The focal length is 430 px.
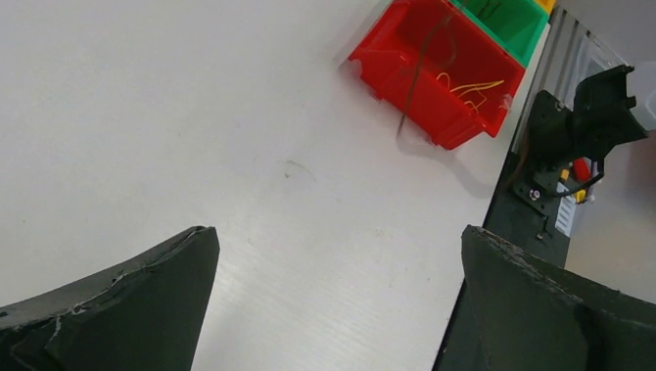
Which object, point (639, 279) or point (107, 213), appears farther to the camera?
point (639, 279)

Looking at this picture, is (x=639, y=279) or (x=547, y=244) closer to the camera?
(x=547, y=244)

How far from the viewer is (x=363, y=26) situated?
53.4 cm

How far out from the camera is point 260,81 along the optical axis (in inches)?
17.98

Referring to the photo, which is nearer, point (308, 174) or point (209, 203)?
point (209, 203)

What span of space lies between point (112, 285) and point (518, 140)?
58.9 cm

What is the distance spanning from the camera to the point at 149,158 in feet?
1.283

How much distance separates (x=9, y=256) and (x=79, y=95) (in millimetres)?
147

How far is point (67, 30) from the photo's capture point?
1.301 feet

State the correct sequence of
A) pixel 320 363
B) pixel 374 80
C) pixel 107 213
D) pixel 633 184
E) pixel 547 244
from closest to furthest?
1. pixel 107 213
2. pixel 320 363
3. pixel 374 80
4. pixel 547 244
5. pixel 633 184

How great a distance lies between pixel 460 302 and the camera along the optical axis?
0.471 m

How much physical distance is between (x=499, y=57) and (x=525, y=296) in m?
0.472

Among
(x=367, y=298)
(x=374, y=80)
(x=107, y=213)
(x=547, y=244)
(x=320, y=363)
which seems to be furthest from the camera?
(x=547, y=244)

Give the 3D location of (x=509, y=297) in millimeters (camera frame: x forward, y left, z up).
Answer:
(104, -45, -28)

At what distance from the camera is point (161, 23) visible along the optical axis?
0.433 m

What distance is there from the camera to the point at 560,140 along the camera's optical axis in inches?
21.20

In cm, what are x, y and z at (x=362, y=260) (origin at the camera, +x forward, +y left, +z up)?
(44.0, -3.6, -7.8)

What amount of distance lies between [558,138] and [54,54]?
0.573m

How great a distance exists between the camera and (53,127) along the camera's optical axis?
1.209ft

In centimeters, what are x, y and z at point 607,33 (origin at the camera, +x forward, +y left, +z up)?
(73.1, -49.9, 27.1)

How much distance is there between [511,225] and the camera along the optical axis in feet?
1.745

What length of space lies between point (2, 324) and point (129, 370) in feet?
0.106

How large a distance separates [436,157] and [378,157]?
0.082m
